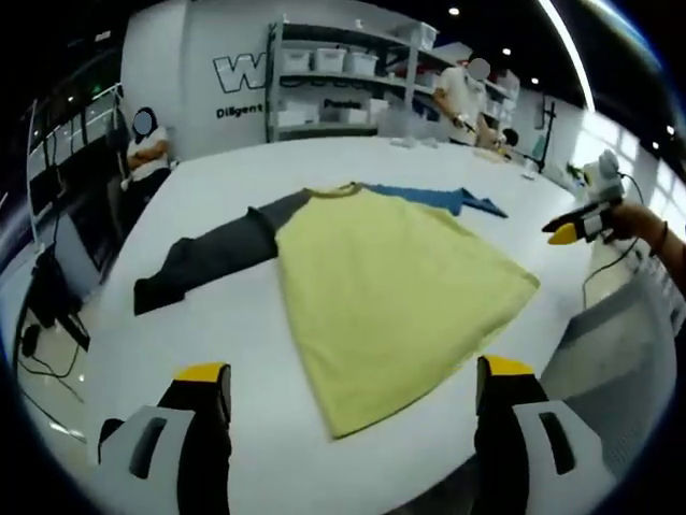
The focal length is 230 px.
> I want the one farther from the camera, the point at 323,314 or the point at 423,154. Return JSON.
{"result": "point at 423,154"}
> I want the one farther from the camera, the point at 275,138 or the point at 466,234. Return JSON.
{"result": "point at 275,138"}
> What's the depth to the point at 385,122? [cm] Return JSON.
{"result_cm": 210}
